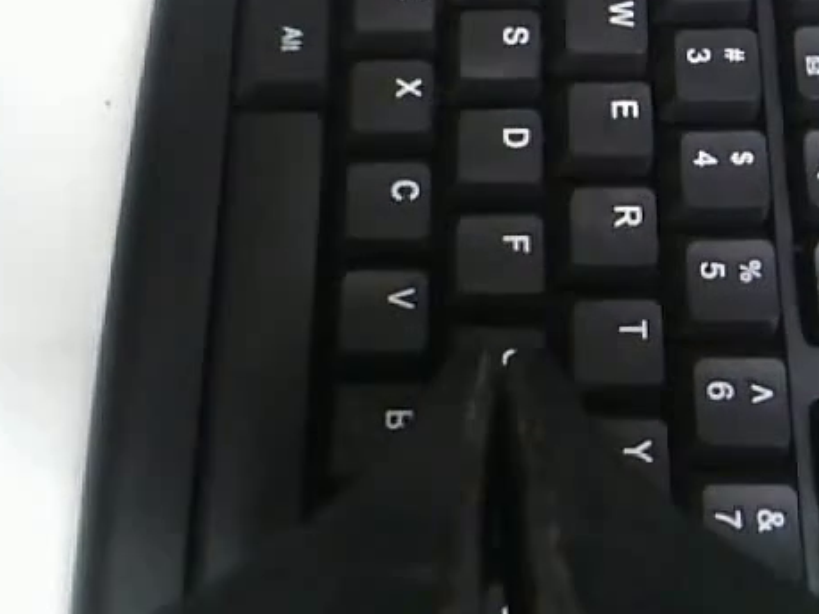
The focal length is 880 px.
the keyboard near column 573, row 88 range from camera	15 centimeters
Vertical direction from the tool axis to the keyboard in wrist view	up
